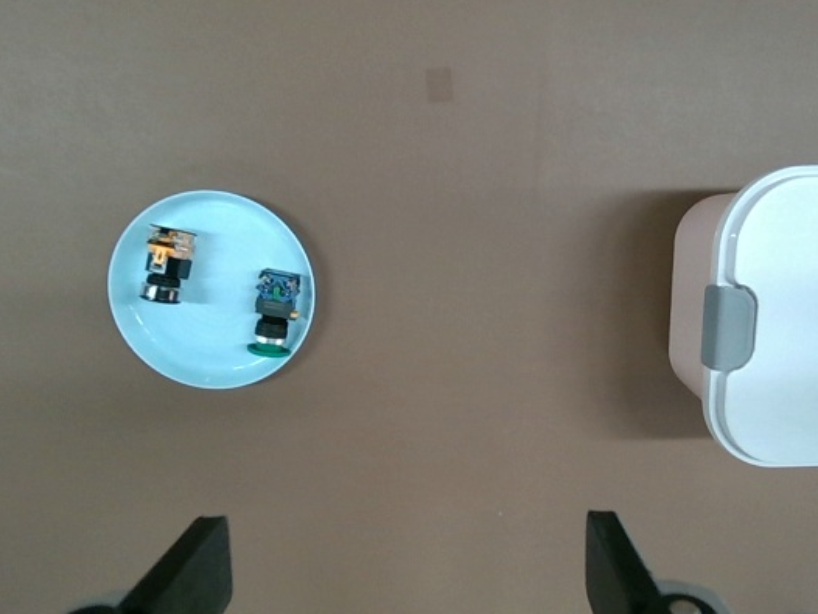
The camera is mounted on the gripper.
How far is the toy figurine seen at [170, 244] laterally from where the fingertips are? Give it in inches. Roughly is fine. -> left by 9 in
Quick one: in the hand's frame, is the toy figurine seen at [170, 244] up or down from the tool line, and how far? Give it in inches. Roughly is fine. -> up by 3 in
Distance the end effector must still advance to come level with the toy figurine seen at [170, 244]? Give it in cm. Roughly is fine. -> approx. 37 cm
